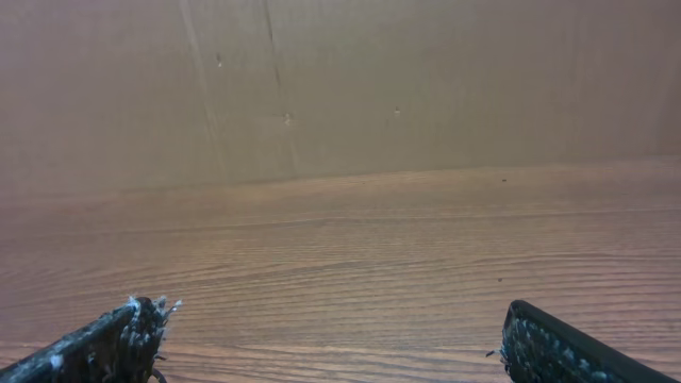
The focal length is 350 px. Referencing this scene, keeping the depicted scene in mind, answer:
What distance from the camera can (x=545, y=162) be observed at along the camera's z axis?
0.586 m

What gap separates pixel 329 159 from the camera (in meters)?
0.635

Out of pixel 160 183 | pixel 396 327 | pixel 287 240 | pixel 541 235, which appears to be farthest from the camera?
pixel 160 183

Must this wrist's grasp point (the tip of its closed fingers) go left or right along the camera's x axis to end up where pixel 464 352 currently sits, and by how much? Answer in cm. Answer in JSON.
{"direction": "right", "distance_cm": 10.5}

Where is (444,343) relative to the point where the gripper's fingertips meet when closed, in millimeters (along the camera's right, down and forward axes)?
(91, 96, 200)

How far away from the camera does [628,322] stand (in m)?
0.289

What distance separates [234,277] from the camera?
0.413 metres

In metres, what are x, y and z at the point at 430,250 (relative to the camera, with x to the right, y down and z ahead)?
(0.110, 0.072, 0.410)

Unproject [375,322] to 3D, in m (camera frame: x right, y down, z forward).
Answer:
(0.035, 0.125, 0.324)

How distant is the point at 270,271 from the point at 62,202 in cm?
57.0

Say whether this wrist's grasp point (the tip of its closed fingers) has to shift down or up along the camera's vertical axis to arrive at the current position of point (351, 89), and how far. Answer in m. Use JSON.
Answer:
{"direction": "up", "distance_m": 0.202}

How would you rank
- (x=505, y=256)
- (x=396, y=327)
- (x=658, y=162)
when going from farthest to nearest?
(x=658, y=162) → (x=505, y=256) → (x=396, y=327)

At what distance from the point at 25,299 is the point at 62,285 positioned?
0.038 meters

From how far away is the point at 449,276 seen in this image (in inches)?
14.49

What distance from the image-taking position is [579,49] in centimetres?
51.2

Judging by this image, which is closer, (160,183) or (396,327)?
(396,327)

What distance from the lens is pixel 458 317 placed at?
0.317 m

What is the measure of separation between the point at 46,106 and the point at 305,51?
519 mm

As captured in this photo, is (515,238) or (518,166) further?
(518,166)

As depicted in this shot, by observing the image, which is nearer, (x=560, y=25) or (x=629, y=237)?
(x=629, y=237)

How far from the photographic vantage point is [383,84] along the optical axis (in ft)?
1.861

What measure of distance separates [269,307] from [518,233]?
304mm

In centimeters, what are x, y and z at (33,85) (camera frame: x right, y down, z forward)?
(-56.8, -19.5, 64.0)

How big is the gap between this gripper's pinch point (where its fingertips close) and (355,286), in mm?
285

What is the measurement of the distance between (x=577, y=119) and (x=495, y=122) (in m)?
0.127

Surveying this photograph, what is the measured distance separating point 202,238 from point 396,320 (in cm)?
31.3

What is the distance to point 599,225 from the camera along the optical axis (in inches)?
16.26
